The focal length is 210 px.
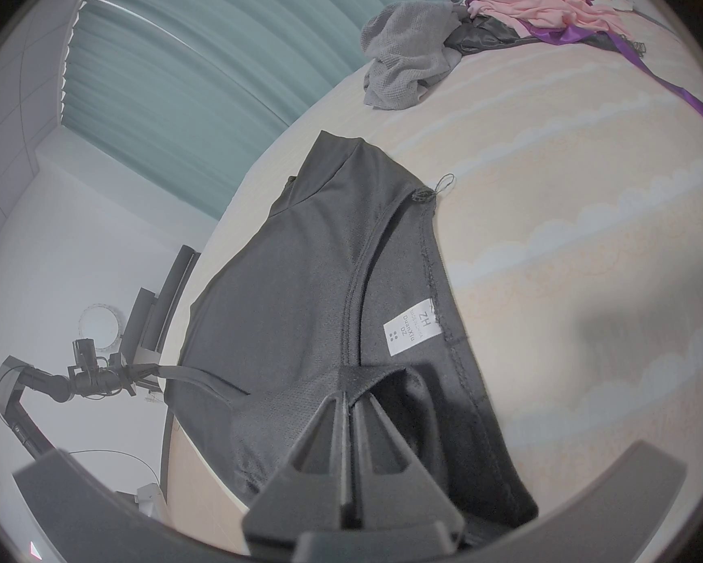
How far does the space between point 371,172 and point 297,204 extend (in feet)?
0.398

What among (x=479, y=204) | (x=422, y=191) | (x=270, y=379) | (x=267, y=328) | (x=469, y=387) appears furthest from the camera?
(x=267, y=328)

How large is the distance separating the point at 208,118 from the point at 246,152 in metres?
0.472

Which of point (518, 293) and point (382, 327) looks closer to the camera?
point (518, 293)

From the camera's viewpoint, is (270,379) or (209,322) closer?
(270,379)

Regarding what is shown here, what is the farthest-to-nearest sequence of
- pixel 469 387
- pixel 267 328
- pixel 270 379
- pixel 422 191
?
pixel 267 328 > pixel 270 379 > pixel 422 191 > pixel 469 387

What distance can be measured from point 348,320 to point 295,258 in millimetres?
104

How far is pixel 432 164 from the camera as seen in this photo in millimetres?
150

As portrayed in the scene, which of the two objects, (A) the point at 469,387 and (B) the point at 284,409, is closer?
(A) the point at 469,387

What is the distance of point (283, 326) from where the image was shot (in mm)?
173

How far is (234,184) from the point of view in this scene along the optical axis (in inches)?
78.32

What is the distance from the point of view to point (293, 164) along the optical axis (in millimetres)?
455

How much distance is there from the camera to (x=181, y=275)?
6.037ft

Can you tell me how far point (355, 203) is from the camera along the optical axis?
0.180 meters

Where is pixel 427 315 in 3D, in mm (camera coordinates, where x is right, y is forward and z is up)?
(39, 105, -17)

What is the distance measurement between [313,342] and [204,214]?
3129 mm

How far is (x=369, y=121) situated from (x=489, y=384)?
0.351 meters

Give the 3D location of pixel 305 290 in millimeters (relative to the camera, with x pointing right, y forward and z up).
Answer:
(-39, 178, -7)

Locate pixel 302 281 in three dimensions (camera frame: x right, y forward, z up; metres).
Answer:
(-0.044, 0.185, 0.000)

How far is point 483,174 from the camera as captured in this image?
0.117 meters

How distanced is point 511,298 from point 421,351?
49mm

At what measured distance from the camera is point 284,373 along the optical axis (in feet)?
0.483

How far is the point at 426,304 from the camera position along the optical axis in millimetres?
107
